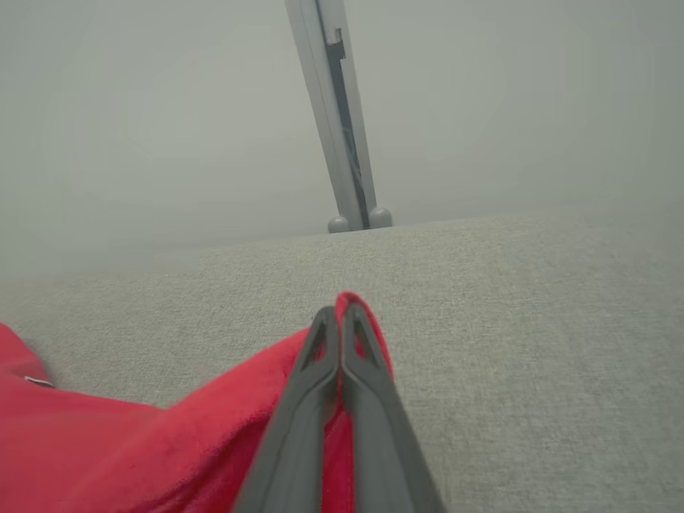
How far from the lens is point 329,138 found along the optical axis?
562 millimetres

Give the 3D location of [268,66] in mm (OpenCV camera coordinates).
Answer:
(-104, -265, 512)

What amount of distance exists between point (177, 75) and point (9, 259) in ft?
2.224

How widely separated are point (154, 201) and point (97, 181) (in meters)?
0.112

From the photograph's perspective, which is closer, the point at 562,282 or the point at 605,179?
the point at 562,282

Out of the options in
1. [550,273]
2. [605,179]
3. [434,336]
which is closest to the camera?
[434,336]

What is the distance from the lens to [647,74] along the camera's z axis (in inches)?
17.84

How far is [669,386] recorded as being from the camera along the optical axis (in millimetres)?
142

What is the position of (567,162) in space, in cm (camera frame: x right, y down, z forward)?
(32.8, -13.8, 52.9)

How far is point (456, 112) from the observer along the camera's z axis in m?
0.516

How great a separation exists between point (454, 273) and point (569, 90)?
0.401m

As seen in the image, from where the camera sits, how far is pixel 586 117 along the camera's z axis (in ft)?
1.615

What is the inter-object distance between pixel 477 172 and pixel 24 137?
2.571 ft

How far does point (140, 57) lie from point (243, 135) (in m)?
0.176

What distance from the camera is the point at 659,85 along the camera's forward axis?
18.01 inches

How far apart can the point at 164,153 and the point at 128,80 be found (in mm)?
113

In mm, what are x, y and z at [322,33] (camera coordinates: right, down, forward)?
(-27, -297, 491)

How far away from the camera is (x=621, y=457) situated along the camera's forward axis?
0.123 m

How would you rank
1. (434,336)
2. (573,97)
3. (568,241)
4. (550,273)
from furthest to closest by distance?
(573,97) > (568,241) > (550,273) > (434,336)

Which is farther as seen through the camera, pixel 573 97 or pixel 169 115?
pixel 169 115

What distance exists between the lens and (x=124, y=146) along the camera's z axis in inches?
23.90

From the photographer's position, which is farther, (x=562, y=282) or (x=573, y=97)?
(x=573, y=97)

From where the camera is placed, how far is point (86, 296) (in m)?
0.317
